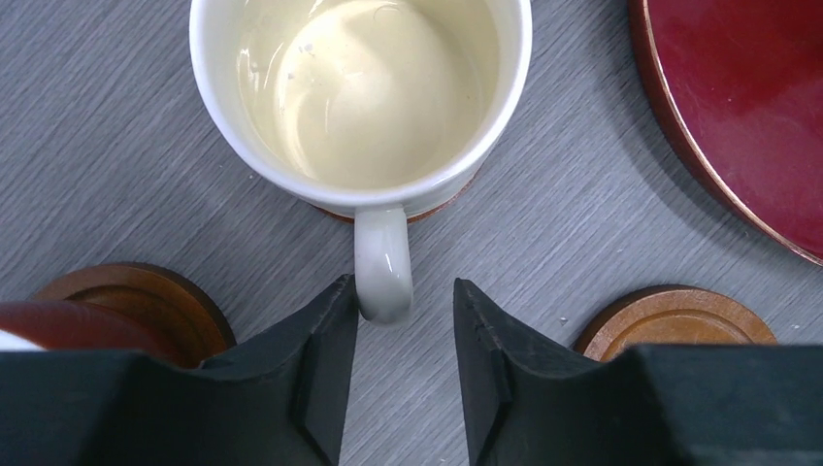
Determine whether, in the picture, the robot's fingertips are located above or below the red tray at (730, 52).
below

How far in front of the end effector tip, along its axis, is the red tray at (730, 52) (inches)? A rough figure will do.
approximately 5 in

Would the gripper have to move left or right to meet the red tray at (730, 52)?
right

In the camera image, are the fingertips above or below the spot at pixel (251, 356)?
above

